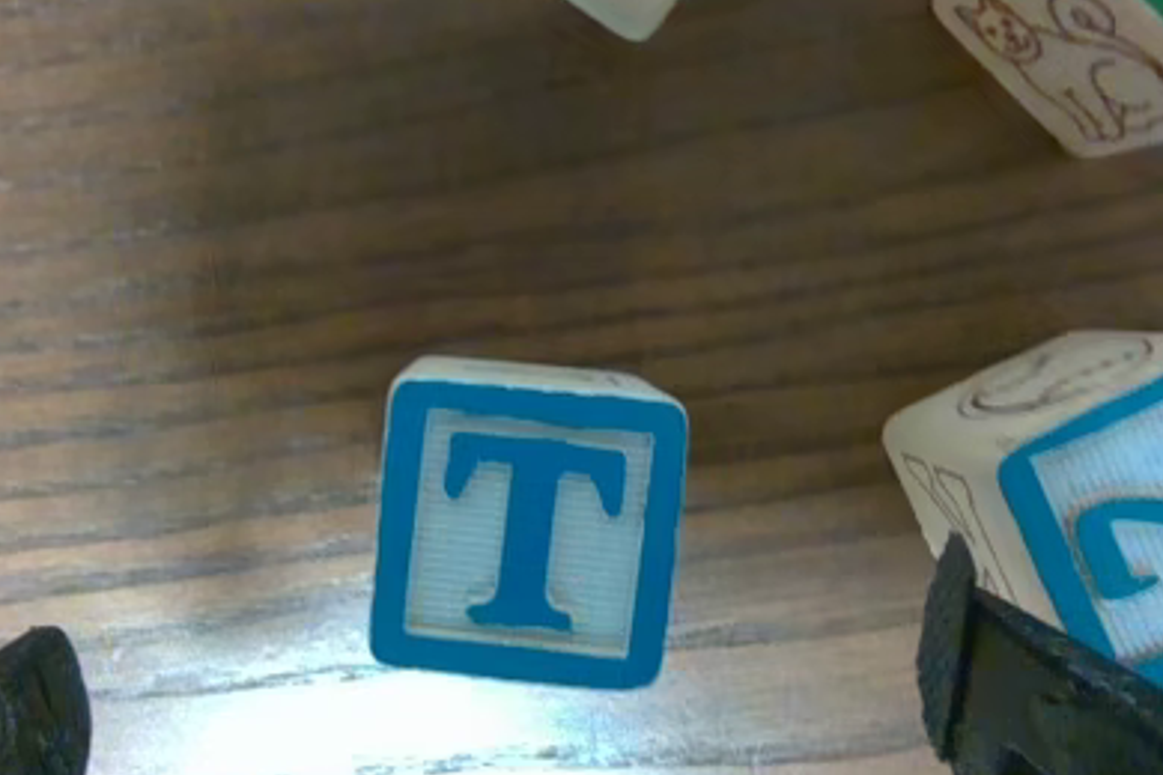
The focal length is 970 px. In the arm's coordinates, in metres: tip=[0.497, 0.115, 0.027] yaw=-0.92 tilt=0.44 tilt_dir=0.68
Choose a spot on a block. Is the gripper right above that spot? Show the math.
Block: at (532, 451)
Going straight down, the gripper lands at: (484, 692)
Offset right in the image ≈ 0.005 m
Offset up in the image ≈ 0.024 m
Image right, in the arm's axes = (cos(yaw), sin(yaw)) = (cos(-0.92), sin(-0.92)) = (0.606, -0.796)
Image up, in the arm's axes = (-sin(yaw), cos(yaw)) = (0.796, 0.606)
Move = offset right × image right + offset up × image up = 0.005 × (0.606, -0.796) + 0.024 × (0.796, 0.606) = (0.022, 0.011) m
Goal = tip + move = (0.497, 0.115) + (0.022, 0.011) = (0.519, 0.126) m
Length of the move = √(0.022² + 0.011²) = 0.025 m
Lined up (within 0.02 m)? 0.025 ≥ 0.02, so no
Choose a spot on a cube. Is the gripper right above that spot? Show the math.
Cube: at (1113, 463)
Going straight down, the gripper lands at: (484, 692)
Offset right in the image ≈ 0.063 m
Offset up in the image ≈ 0.023 m
Image right, in the arm's axes = (cos(yaw), sin(yaw)) = (cos(-0.92), sin(-0.92)) = (0.606, -0.796)
Image up, in the arm's axes = (-sin(yaw), cos(yaw)) = (0.796, 0.606)
Move = offset right × image right + offset up × image up = 0.063 × (0.606, -0.796) + 0.023 × (0.796, 0.606) = (0.056, -0.036) m
Goal = tip + move = (0.497, 0.115) + (0.056, -0.036) = (0.553, 0.079) m
Length of the move = √(0.056² + (-0.036)²) = 0.067 m
Lined up (within 0.02 m)? 0.067 ≥ 0.02, so no
